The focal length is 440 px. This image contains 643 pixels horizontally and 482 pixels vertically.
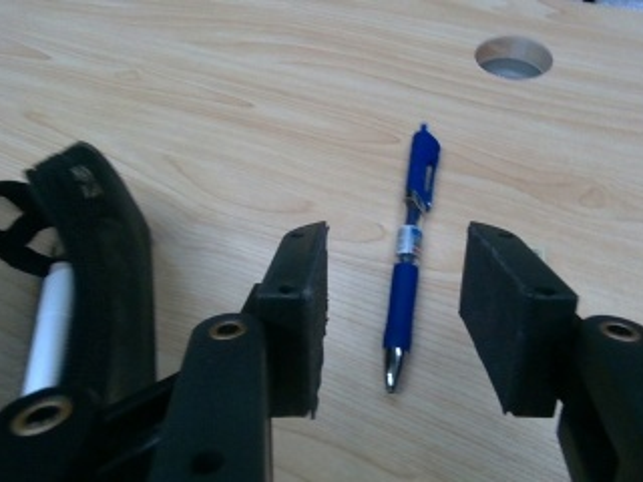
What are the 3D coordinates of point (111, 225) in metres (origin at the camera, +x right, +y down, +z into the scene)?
(-0.076, -0.005, 0.164)

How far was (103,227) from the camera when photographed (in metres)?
0.16

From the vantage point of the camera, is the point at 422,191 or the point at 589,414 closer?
the point at 589,414

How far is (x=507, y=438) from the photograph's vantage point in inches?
6.05

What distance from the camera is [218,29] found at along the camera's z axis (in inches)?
13.37

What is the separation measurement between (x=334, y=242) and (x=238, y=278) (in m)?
0.05

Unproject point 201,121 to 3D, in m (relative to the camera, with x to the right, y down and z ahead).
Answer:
(-0.074, -0.074, 0.277)

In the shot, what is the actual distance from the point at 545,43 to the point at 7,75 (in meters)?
0.38

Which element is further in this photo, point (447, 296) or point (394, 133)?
point (394, 133)

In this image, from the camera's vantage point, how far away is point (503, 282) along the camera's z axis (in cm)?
8.3

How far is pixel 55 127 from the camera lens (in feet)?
0.95

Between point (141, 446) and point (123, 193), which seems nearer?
point (141, 446)

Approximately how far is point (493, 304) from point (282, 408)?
1.84 inches

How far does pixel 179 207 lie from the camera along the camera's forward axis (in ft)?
0.78

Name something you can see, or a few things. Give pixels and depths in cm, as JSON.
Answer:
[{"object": "table", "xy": [177, 91], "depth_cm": 29.9}, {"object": "blue pen", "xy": [406, 288], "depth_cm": 18.3}, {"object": "black pencil case", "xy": [103, 262], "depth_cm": 15.2}, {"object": "white pen barrel", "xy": [49, 326], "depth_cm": 18.9}]

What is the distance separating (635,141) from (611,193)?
0.146 ft

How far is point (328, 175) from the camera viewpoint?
0.24 meters

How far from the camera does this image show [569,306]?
0.07 meters
